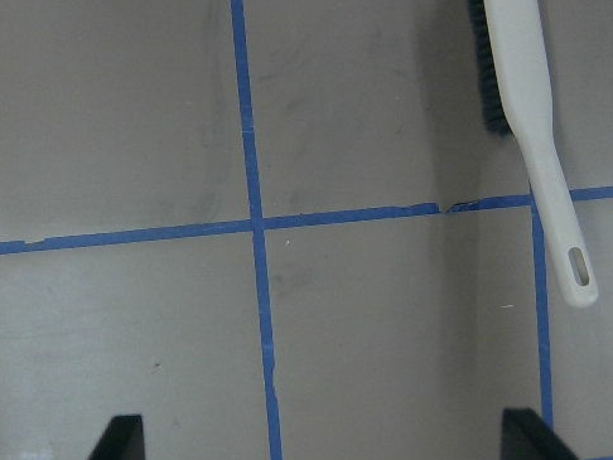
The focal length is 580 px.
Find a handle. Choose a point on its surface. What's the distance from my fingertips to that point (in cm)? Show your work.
Where the fingertips would meet: at (320, 428), depth ≈ 16.0 cm
Handle: at (566, 253), depth ≈ 41.8 cm
Ahead = object depth − fingertip depth = 41.8 − 16.0 = 25.8 cm
Right of the fingertips ≈ 19.4 cm
Down from the fingertips ≈ -2.8 cm
Straight-line distance = √(ahead² + right² + down²) = √(25.8² + 19.4² + (-2.8)²) = 32.4 cm
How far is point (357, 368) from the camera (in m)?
0.498
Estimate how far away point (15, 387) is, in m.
0.484
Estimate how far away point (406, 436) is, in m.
0.504
